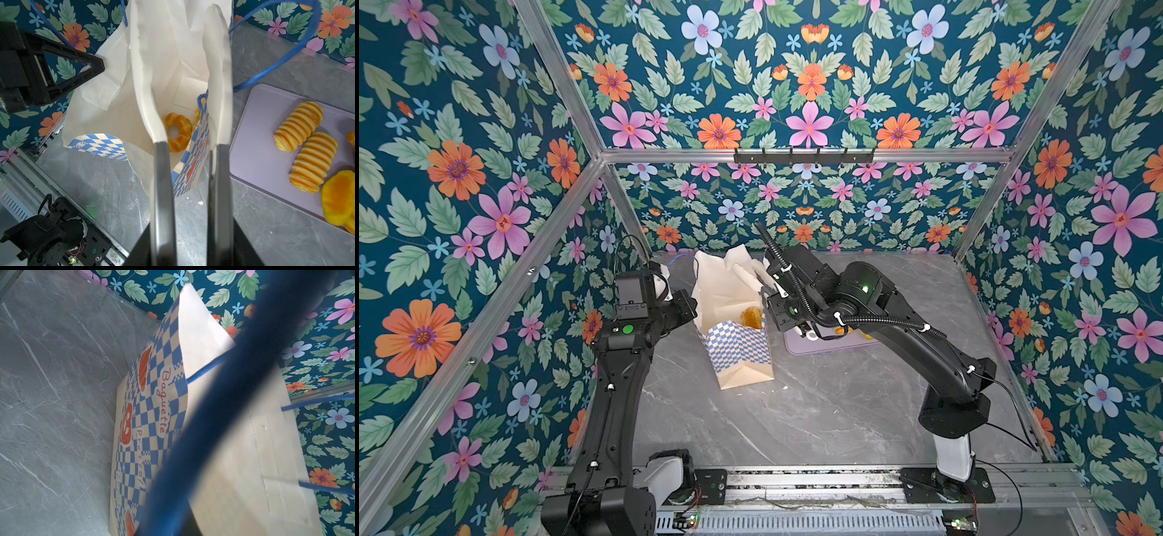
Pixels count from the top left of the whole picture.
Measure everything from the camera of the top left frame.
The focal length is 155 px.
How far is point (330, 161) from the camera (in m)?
0.36
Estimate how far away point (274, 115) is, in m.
0.44
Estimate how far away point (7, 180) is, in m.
0.46
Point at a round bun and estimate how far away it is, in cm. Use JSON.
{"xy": [340, 197], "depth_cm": 33.6}
